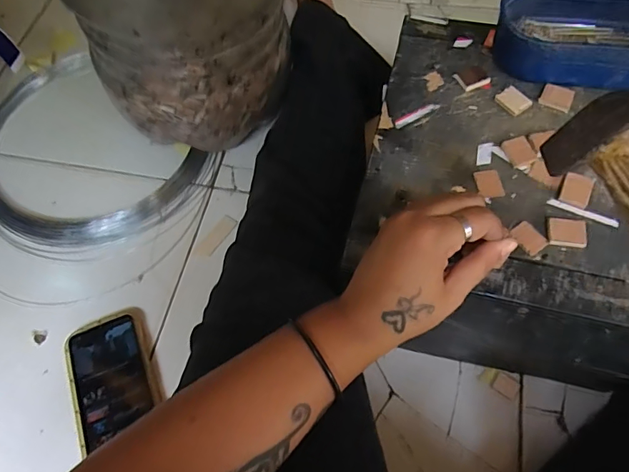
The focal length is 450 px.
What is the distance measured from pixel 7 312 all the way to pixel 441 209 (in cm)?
52.3

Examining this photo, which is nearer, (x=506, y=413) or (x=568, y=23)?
(x=568, y=23)

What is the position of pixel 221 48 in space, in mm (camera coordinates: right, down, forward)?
(-95, -192, 466)

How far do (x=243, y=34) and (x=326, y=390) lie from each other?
0.365 m

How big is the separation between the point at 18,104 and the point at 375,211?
0.603m

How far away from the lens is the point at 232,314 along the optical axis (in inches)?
15.81

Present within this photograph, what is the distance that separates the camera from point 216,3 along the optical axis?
40.4 cm

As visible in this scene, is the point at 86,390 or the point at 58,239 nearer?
the point at 86,390

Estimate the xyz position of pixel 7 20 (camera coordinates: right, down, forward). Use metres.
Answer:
(-0.533, -0.374, 0.787)

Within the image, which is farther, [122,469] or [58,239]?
[58,239]

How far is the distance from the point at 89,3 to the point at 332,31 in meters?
0.318

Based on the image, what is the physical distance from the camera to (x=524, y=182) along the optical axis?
0.351 metres

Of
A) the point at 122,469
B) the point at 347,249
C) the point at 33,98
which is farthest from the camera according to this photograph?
the point at 33,98

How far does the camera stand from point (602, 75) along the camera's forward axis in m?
0.368

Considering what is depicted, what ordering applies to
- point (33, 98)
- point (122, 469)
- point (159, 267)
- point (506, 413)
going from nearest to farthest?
point (122, 469), point (506, 413), point (159, 267), point (33, 98)

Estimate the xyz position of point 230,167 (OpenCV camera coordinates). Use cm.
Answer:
(-11.6, -9.4, 62.6)

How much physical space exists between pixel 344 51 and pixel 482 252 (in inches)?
15.97

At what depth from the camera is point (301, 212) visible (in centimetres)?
46.1

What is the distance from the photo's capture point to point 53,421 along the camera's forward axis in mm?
487

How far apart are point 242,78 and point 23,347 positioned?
0.395 m

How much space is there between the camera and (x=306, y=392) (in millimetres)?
261

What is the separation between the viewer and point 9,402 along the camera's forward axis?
1.617 feet

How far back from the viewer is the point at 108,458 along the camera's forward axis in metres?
0.235
